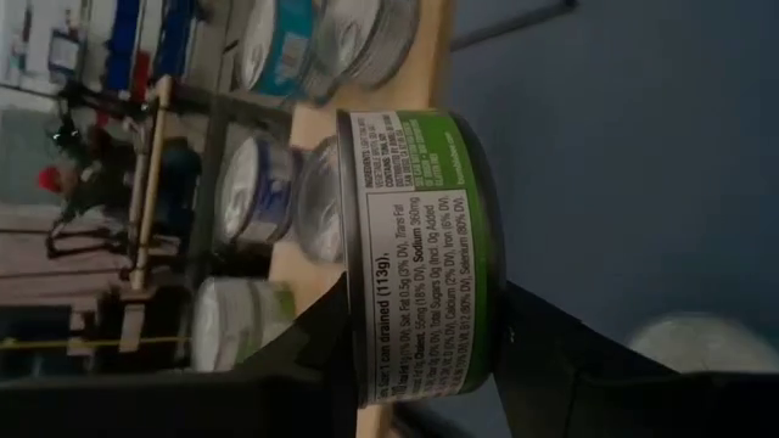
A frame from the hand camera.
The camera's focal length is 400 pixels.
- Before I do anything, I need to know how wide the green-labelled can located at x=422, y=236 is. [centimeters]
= 3.5
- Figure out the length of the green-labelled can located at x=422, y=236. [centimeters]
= 7.0
